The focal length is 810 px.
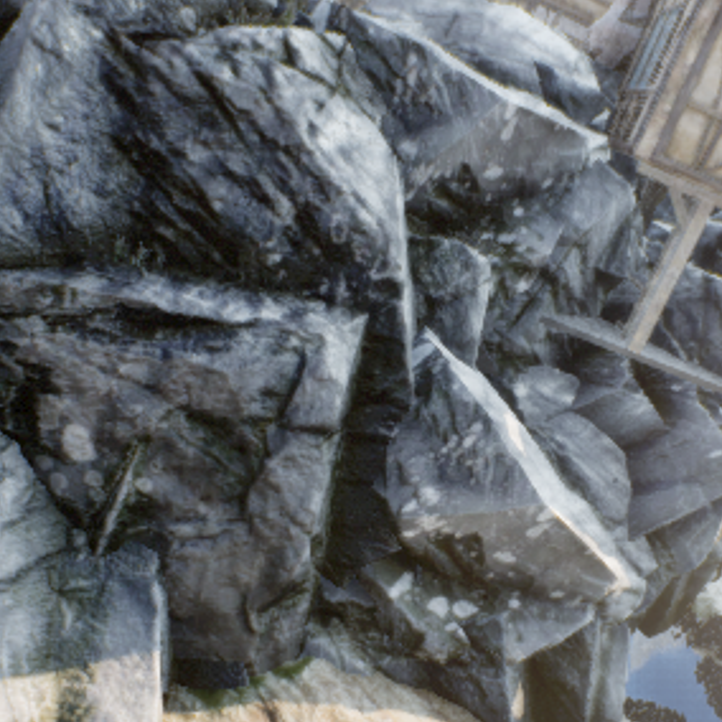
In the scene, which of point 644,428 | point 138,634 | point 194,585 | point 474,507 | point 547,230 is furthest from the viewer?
point 644,428

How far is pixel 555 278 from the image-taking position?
13930mm

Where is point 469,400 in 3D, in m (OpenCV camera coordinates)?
(1.54, 0.57, 11.15)

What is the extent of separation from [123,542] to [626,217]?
10.7 metres

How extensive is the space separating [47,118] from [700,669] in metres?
17.3

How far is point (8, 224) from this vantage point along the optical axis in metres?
8.71

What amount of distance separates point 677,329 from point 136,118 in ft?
35.2

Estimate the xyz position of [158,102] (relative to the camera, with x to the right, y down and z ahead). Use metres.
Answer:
(-2.13, -2.79, 9.51)

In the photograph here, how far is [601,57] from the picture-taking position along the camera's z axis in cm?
1639

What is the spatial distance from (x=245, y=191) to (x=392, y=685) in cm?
720

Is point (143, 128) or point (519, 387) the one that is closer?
point (143, 128)

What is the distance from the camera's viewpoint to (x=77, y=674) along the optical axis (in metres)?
8.65

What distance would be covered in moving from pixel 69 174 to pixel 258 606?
17.2 feet

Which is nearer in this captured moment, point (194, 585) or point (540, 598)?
point (194, 585)

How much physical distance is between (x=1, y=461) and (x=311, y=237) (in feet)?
13.8

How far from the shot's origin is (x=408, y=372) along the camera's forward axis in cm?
1088

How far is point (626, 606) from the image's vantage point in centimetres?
1368

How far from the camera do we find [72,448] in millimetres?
9012

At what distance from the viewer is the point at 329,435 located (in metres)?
10.0

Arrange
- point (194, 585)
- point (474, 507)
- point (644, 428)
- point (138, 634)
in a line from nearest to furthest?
point (138, 634), point (194, 585), point (474, 507), point (644, 428)

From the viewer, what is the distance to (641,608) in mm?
14001

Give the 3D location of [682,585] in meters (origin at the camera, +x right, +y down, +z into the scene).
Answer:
(7.66, 5.36, 18.16)

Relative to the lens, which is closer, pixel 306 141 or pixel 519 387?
pixel 306 141
